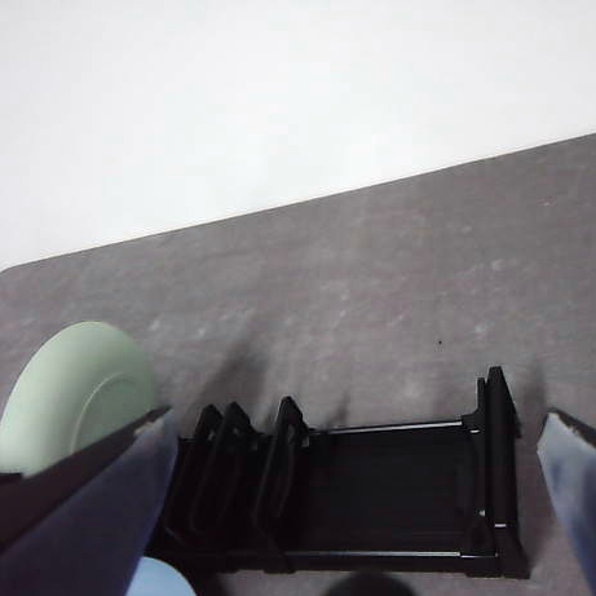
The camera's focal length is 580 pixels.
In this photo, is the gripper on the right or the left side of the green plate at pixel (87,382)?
right
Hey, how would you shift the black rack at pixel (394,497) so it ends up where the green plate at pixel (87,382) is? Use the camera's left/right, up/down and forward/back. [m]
0.229 to the left; 0.092 up; 0.019 back
